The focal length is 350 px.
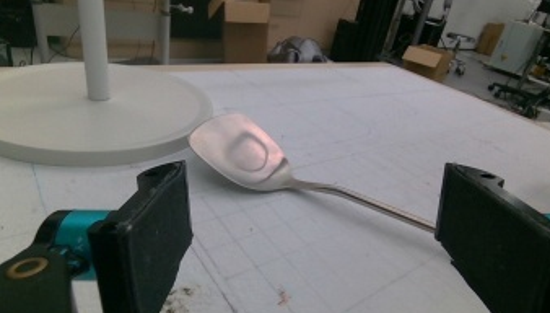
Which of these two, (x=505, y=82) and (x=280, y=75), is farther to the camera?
(x=505, y=82)

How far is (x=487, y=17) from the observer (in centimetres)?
480.6

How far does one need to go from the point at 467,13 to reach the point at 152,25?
4.290 meters

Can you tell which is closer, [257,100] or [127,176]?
[127,176]

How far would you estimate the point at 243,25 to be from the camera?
2306mm

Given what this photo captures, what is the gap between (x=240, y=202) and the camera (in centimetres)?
25.1

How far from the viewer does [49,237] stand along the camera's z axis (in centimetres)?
7.5

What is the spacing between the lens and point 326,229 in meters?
0.242

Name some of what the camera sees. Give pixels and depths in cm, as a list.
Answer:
- spatula blade (241, 147): 28.9 cm

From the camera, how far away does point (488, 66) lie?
4774 mm

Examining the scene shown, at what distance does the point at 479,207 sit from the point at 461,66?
4877 millimetres

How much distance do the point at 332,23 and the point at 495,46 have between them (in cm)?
280.8

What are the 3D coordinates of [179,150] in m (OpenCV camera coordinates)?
(-0.080, -0.005, 0.299)

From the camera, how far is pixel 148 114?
32.5 cm

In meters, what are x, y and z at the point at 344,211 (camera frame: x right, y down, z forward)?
(0.052, 0.041, 0.263)

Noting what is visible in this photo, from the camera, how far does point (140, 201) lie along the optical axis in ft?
0.250

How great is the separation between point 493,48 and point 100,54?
18.872 ft

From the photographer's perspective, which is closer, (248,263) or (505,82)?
(248,263)
